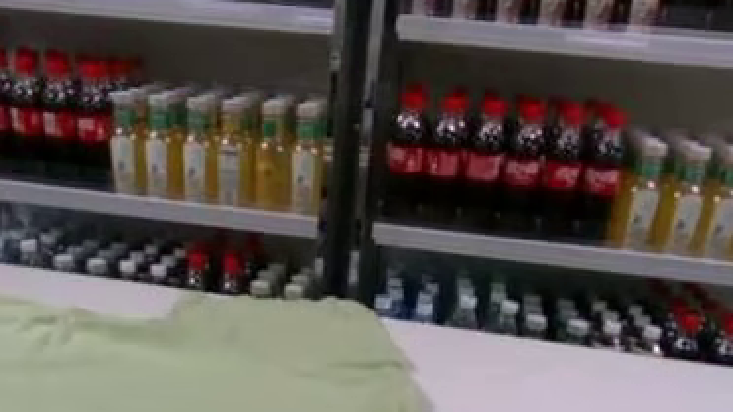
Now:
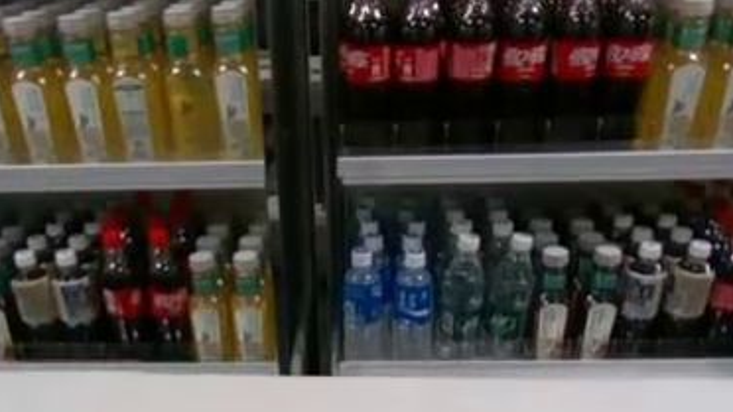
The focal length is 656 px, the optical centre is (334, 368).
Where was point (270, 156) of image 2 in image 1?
[323, 214]
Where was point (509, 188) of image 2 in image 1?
[509, 266]
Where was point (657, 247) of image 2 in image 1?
[617, 326]
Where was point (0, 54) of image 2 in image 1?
[141, 118]
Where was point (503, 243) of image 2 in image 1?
[497, 307]
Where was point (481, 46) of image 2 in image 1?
[491, 156]
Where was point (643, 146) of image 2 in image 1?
[611, 246]
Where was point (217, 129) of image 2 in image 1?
[288, 190]
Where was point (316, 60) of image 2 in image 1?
[365, 151]
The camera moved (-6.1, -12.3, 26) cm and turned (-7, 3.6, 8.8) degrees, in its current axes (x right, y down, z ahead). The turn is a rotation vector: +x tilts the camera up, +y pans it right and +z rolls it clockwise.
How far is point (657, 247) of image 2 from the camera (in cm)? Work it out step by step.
Same point in image 1: (617, 326)
Lens distortion: small
Without the rotation = (617, 326) rotated by (7, -3.6, -8.8) degrees = (559, 207)
Shift in x = 559 − 657 = -98 px
Pixels from centre = 559 − 334 = 225 px
Depth = (focal length × move right − pixels from centre × move ahead) ÷ shift = (656 × (-6.1) − 225 × 26) ÷ (-98) = (-4001.6 − 5850) ÷ (-98) = -9851.6 ÷ (-98) = 100.5 cm
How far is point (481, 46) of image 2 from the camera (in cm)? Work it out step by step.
Same point in image 1: (491, 156)
Lens distortion: small
Without the rotation = (491, 156) rotated by (7, -3.6, -8.8) degrees = (413, 47)
Shift in x = 413 − 481 = -68 px
Pixels from centre = 413 − 334 = 79 px
Depth = (focal length × move right − pixels from centre × move ahead) ÷ shift = (656 × (-6.1) − 79 × 26) ÷ (-68) = (-4001.6 − 2054) ÷ (-68) = -6055.6 ÷ (-68) = 89.1 cm
